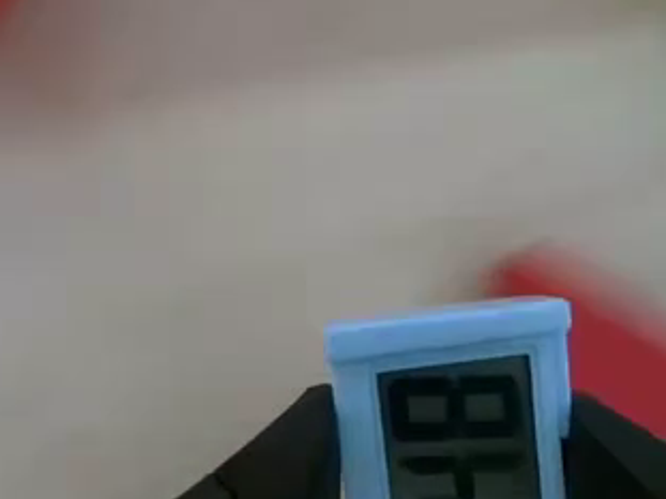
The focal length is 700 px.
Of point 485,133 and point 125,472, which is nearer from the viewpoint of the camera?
point 125,472

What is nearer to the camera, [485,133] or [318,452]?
[318,452]

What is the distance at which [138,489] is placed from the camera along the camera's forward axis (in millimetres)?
155

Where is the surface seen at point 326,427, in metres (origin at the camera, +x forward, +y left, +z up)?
(0.090, 0.001, -0.023)

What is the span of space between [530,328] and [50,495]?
0.11m

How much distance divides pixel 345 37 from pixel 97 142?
0.07 meters

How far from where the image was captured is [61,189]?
163 millimetres

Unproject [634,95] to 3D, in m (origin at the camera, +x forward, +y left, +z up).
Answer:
(0.204, -0.090, 0.046)

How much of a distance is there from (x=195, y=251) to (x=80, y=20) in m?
0.06

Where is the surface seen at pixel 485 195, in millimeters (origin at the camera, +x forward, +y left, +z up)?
(187, -41, 14)

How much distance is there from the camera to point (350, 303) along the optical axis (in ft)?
0.57

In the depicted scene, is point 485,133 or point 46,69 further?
point 485,133

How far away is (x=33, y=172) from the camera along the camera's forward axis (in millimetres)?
162

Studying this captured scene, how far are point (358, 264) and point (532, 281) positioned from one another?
48mm

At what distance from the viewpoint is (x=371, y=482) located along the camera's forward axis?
9.5 centimetres

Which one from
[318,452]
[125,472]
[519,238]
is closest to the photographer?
[318,452]

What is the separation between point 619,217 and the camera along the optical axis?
19.6 centimetres

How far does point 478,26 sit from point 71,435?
14.8 centimetres

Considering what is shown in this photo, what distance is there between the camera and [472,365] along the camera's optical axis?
94 mm

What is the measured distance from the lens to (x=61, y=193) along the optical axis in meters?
0.16

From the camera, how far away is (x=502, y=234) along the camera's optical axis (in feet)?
0.61

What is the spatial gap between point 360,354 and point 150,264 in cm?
8.3

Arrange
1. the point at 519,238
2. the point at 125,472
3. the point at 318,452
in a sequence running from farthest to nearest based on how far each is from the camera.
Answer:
the point at 519,238
the point at 125,472
the point at 318,452
